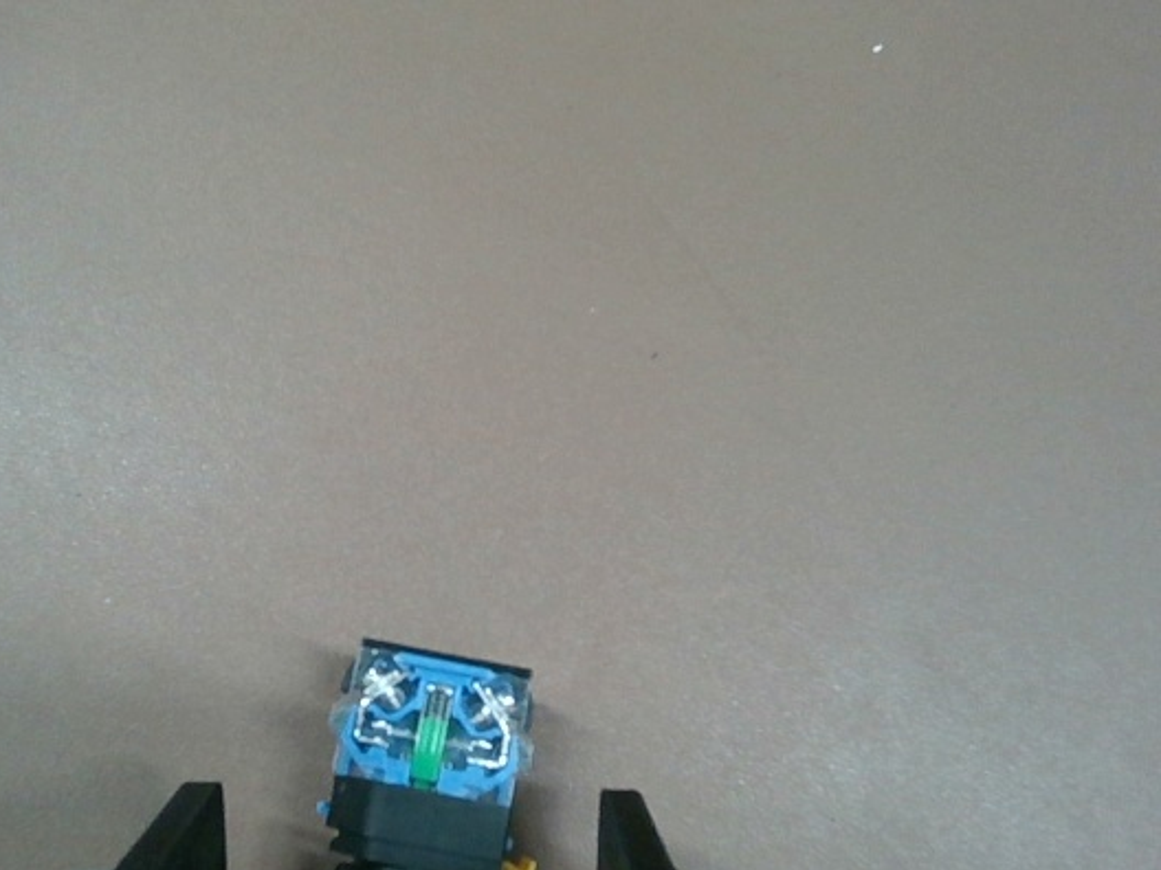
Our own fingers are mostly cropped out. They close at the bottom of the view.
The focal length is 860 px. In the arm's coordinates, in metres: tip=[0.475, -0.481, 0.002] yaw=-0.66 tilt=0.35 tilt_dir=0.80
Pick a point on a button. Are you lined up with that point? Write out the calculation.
Button: at (425, 802)
Going straight down, the gripper lands at: (410, 858)
Error right in the picture ~ 0.004 m
Error up in the picture ~ 0.012 m
Picture right, in the arm's axes = (cos(yaw), sin(yaw)) = (cos(-0.66), sin(-0.66)) = (0.790, -0.613)
Picture up, in the arm's axes = (-sin(yaw), cos(yaw)) = (0.613, 0.790)
Move = error right * picture right + error up * picture up = 0.004 * (0.790, -0.613) + 0.012 * (0.613, 0.790) = (0.011, 0.007) m
Target = tip + move = (0.475, -0.481) + (0.011, 0.007) = (0.486, -0.474) m
Length of the move = sqrt(0.011**2 + 0.007**2) = 0.013 m
Lined up (within 0.02 m)? 0.013 < 0.02, so yes
